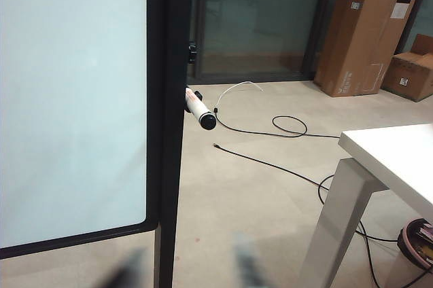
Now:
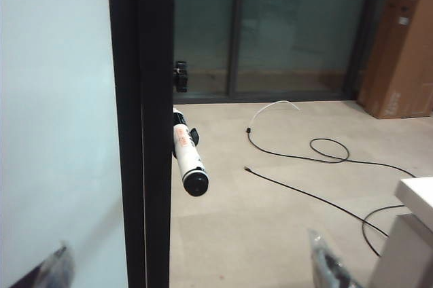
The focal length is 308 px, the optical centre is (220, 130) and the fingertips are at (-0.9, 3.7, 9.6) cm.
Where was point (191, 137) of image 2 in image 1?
[197, 96]
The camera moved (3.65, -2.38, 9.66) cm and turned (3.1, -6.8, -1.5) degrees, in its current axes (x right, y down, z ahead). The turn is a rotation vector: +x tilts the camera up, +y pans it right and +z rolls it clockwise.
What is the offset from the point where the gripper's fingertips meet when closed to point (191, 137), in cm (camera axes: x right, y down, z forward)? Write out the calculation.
Same point in image 1: (197, 96)
Lens distortion: small
With the camera's turn undone = (197, 96) rotated by (-3.1, 6.8, 1.5) degrees = (234, 113)
Disparity in x = 234 − 191 = 43 px
Pixels from centre = 234 − 220 = 14 px
Depth = (focal length × move right − pixels from centre × move ahead) ÷ disparity = (308 × 3.65 − 14 × 9.66) ÷ 43 = (1124.2 − 135.24) ÷ 43 = 988.96 ÷ 43 = 23.0 cm
Right of the camera = (x − centre x) × depth ÷ focal length = (191 − 220) × 23.0 ÷ 308 = -2.2 cm
Down from the camera = (y − centre y) × depth ÷ focal length = (137 − 130) × 23.0 ÷ 308 = 0.5 cm
Offset = (right, down, depth) − fingertips = (-2.2, 0.5, 23.0) − (-0.9, 3.7, 9.6) = (-1.3, -3.2, 13.4) cm
Is that point where the fingertips would close? no
